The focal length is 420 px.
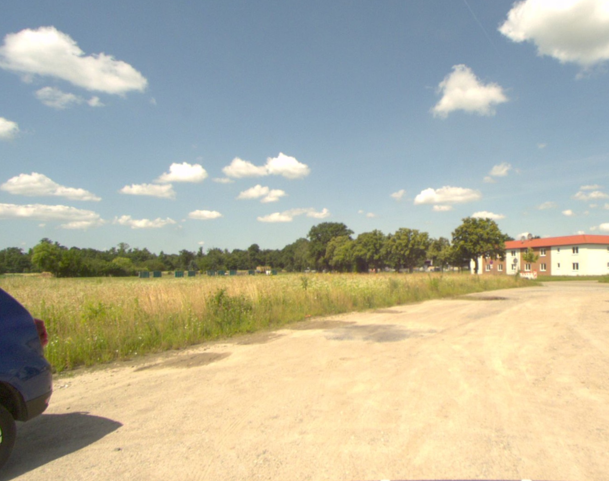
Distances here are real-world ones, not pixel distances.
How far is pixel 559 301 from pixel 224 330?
1549cm

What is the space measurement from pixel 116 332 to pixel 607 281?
43657mm

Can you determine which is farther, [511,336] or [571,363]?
[511,336]

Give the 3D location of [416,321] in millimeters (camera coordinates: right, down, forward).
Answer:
(3687, 2597, 12834)

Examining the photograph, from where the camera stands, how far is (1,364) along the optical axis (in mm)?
3677

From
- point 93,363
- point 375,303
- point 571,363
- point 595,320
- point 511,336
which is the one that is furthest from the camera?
point 375,303

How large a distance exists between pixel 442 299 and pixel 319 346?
1478 cm

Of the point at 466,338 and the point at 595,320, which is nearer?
the point at 466,338

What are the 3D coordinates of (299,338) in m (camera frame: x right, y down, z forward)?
(-0.02, 2.49, 10.60)

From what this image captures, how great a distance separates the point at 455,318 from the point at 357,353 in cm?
607

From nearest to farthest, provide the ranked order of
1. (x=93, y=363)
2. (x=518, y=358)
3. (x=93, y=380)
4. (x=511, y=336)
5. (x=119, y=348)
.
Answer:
(x=518, y=358) → (x=93, y=380) → (x=93, y=363) → (x=119, y=348) → (x=511, y=336)

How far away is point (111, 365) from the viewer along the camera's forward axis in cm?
836

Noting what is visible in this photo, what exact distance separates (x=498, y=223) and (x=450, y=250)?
9.09 m

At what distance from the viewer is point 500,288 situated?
30448 millimetres

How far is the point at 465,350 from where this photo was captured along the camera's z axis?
26.0ft

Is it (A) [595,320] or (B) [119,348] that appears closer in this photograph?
(B) [119,348]

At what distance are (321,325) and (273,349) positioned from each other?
3.76 meters

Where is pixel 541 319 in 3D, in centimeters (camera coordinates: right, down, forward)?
(740, 242, 1168)

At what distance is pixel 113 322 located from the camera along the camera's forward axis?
10.8m

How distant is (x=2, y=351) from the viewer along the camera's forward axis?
3.70 meters

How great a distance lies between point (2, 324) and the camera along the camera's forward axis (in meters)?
3.88

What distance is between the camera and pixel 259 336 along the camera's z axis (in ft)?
36.4

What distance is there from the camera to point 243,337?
35.2ft
